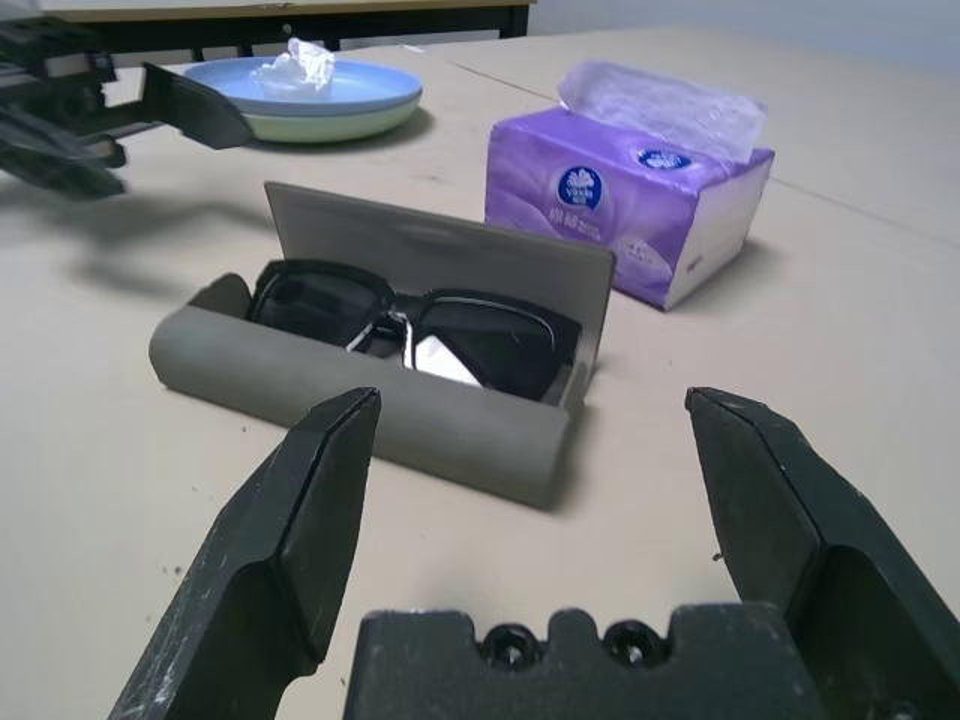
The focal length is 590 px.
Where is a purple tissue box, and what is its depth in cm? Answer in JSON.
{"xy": [578, 179], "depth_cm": 29.1}
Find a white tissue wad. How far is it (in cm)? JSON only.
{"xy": [714, 123], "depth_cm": 29.2}
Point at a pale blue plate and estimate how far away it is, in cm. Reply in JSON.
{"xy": [365, 89], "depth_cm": 56.0}
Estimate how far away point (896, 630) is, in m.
0.07
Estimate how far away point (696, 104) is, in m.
0.30
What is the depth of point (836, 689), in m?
0.08
